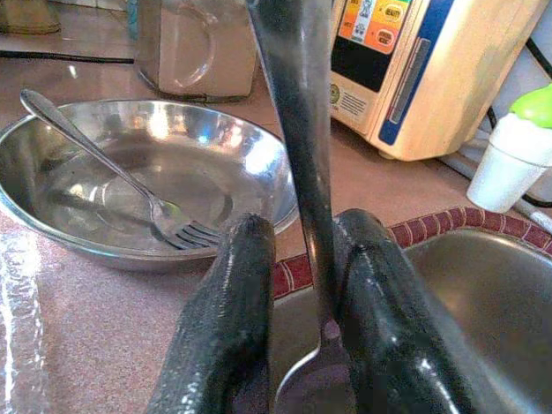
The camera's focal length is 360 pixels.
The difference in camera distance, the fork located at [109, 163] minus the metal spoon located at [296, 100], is 0.16 metres.
